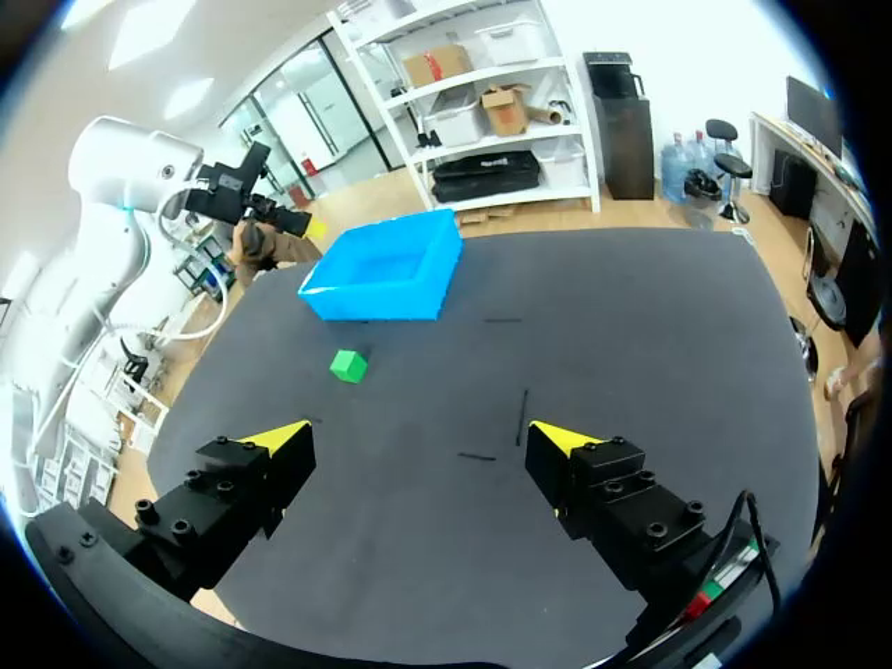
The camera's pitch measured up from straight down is 43°.
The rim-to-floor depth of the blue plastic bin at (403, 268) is 7.0 centimetres.
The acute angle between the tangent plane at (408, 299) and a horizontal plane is 87°.
